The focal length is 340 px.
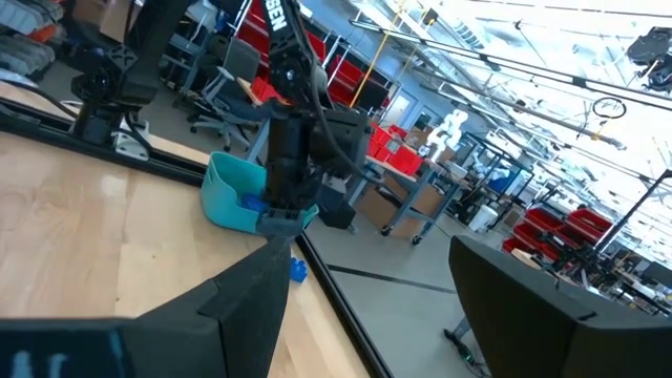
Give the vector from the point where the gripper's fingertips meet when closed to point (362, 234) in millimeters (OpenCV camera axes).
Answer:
(245, 422, 3391)

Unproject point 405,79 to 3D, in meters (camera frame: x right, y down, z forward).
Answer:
(0.991, -1.642, 4.951)

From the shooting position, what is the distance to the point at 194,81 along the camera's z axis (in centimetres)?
360.6

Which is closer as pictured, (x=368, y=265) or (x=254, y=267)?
(x=254, y=267)

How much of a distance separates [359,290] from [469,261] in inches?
96.65

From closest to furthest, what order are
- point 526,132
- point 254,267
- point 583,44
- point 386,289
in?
point 254,267 < point 386,289 < point 583,44 < point 526,132

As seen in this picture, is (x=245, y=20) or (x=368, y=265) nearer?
(x=368, y=265)

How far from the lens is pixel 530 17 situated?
13.483 feet

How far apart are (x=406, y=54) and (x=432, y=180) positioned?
2.154 m

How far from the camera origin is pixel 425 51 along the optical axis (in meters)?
4.865

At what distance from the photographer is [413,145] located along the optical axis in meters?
3.591

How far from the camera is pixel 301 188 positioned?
1.458 ft

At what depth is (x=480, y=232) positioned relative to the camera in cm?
486.7

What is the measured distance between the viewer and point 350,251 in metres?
2.959

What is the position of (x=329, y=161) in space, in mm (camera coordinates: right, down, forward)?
(-11, -38, 425)

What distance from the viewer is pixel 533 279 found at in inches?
2.85

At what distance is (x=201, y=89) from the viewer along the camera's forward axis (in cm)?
359.1

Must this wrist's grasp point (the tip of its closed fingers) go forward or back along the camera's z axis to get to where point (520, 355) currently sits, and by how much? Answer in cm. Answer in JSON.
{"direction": "back", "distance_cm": 3.8}

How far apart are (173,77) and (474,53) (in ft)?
12.929

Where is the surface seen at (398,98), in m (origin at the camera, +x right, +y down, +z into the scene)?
(0.871, -1.346, 4.885)

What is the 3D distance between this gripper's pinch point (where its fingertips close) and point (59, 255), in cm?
37.7

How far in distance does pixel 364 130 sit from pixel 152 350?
38.8cm

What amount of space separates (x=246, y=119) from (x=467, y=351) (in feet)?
9.310

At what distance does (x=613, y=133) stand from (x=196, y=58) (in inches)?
198.53

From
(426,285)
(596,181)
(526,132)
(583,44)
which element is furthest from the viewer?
(526,132)

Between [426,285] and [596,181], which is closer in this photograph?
[426,285]

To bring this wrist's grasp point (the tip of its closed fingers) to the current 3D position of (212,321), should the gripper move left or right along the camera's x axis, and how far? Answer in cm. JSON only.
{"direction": "left", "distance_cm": 3.2}
